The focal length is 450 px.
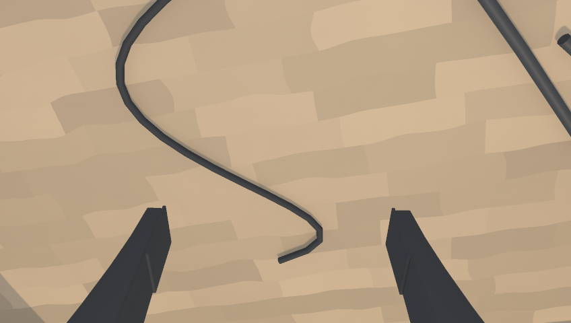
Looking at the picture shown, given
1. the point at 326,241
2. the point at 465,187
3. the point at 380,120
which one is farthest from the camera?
the point at 326,241

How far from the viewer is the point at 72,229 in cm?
29.8

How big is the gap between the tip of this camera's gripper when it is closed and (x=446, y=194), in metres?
0.155

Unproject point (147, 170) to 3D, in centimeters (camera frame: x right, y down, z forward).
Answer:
(-8.4, 0.5, 27.0)

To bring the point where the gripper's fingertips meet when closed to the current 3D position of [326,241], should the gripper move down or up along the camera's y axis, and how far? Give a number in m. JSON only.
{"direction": "down", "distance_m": 0.031}

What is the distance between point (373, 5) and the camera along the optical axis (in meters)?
0.213

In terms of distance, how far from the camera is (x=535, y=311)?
0.322 meters

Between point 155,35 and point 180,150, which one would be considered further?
point 180,150

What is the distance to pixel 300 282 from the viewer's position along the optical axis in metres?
0.316

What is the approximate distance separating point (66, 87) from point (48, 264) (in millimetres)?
144

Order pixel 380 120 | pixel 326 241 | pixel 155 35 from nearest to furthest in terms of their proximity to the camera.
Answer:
1. pixel 155 35
2. pixel 380 120
3. pixel 326 241

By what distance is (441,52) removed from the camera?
22.4 cm

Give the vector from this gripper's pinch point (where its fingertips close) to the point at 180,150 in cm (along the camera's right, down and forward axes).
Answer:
(-5.8, -2.8, 10.4)

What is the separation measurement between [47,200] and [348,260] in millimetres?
200

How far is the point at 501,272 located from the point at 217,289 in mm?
198

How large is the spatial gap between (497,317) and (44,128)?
1.083 feet

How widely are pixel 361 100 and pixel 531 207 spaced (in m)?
0.129

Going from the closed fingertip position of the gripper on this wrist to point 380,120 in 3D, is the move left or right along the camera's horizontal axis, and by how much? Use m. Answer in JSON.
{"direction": "right", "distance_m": 0.054}

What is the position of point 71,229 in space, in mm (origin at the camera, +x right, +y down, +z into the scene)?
(-143, 46, 299)

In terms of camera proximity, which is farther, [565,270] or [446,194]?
[565,270]

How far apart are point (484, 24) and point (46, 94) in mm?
231

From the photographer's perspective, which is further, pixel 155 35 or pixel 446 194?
pixel 446 194

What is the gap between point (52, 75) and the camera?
0.240m

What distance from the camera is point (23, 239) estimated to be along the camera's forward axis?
306 millimetres

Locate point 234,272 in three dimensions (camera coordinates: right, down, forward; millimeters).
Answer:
(-36, 78, 313)

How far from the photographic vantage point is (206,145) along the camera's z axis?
25.9 centimetres

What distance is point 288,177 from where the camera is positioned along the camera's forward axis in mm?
269
